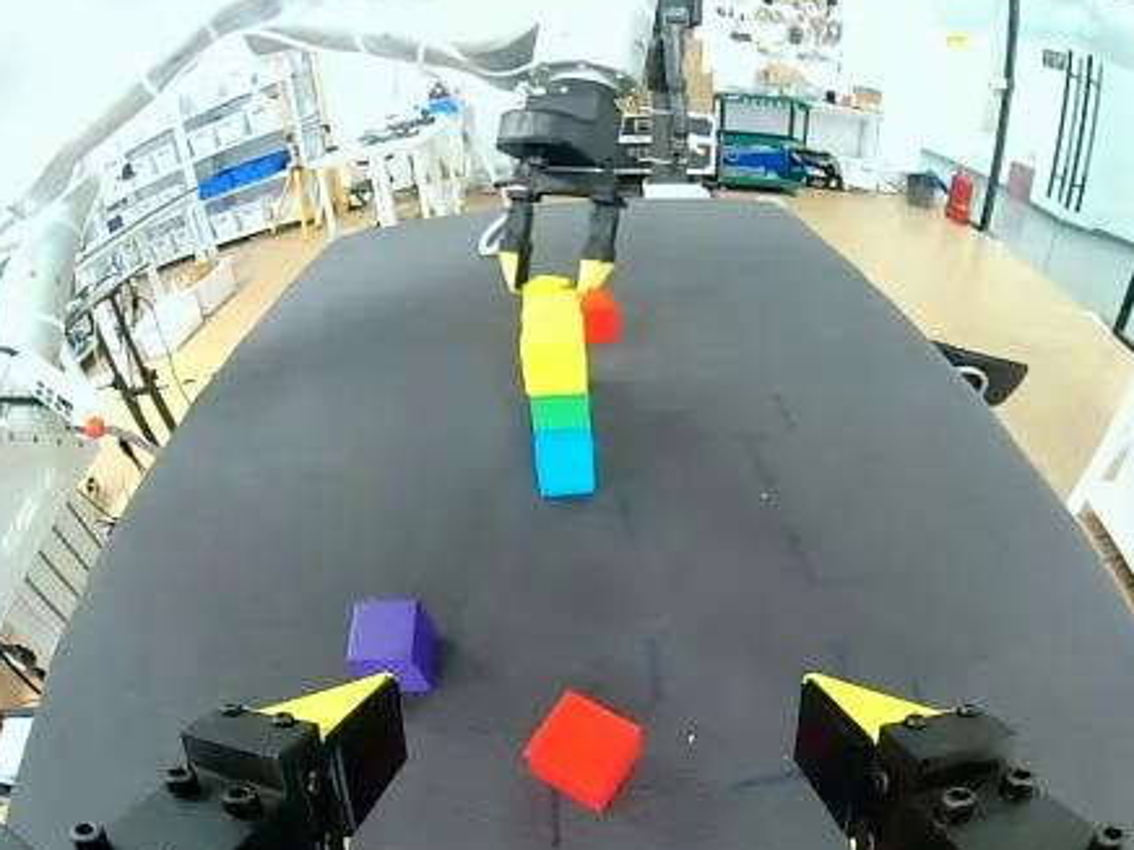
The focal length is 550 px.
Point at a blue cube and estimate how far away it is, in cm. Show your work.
Location: (565, 469)
Edge pixels: (564, 430), (564, 495)
Apparent size = 495 - 430 = 65 px
True size ≈ 3.6 cm
Depth = focal length · true size / apparent size = 550 · 3.6 / 65 = 30.5 cm
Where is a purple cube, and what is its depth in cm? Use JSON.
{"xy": [391, 638], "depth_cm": 20.2}
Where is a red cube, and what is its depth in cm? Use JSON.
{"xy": [583, 749], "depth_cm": 17.2}
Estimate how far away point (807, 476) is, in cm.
30.7
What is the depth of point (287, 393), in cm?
38.9
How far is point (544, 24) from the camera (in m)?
0.331
